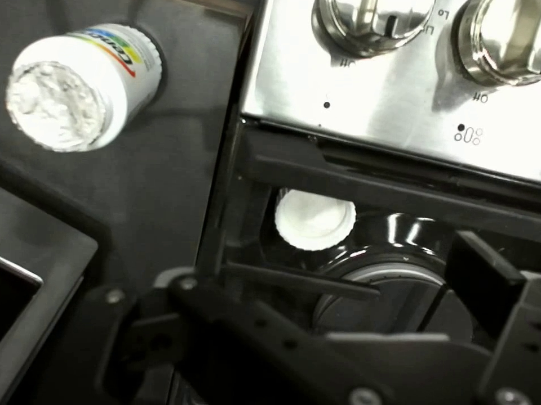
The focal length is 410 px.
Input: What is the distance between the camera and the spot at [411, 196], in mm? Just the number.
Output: 199
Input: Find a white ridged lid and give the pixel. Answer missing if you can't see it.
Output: [315, 221]
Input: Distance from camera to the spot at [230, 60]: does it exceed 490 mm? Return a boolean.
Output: False
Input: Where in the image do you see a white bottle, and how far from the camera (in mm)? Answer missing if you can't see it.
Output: [130, 73], 204 mm
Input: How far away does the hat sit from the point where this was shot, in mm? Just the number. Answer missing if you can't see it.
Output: missing
